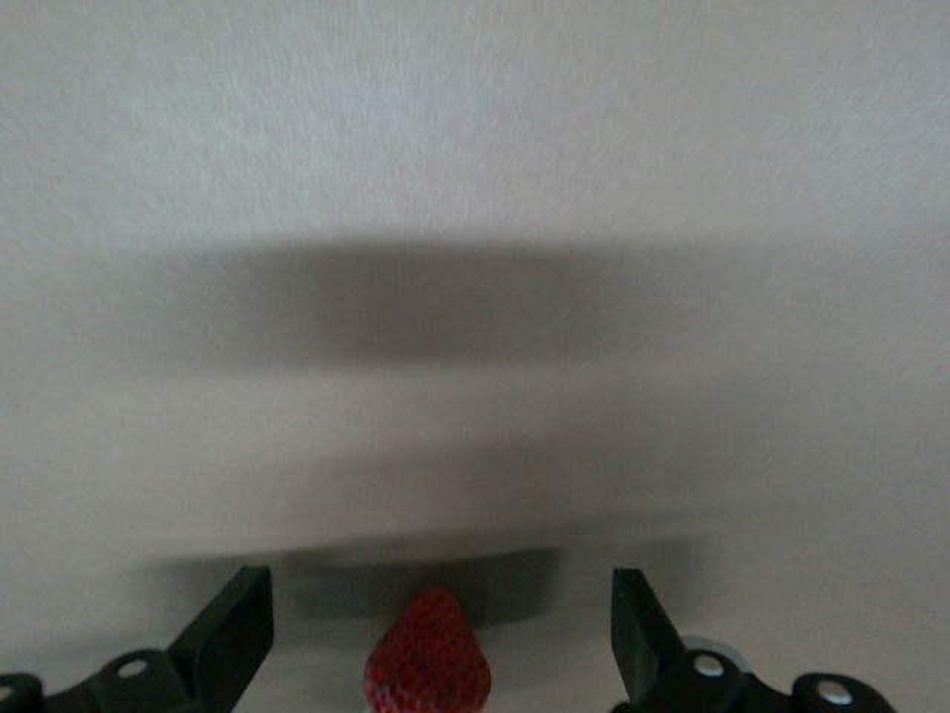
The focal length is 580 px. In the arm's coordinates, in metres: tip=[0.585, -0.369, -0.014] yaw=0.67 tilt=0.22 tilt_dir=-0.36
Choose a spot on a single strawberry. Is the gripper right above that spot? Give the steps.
Single strawberry: at (428, 673)
Where the gripper would land: (443, 580)
Offset right in the image: about -0.005 m
Offset up in the image: about -0.006 m
Image right, in the arm's axes = (cos(yaw), sin(yaw)) = (cos(0.67), sin(0.67)) = (0.784, 0.621)
Image up, in the arm's axes = (-sin(yaw), cos(yaw)) = (-0.621, 0.784)
Move = offset right * image right + offset up * image up = -0.005 * (0.784, 0.621) + (-0.006) * (-0.621, 0.784) = (0.000, -0.008) m
New position = tip + move = (0.585, -0.369) + (0.000, -0.008) = (0.585, -0.377) m
Length of the move = sqrt(0.000^2 + (-0.008)^2) = 0.008 m
Lined up (within 0.02 m)? 0.008 < 0.02, so yes
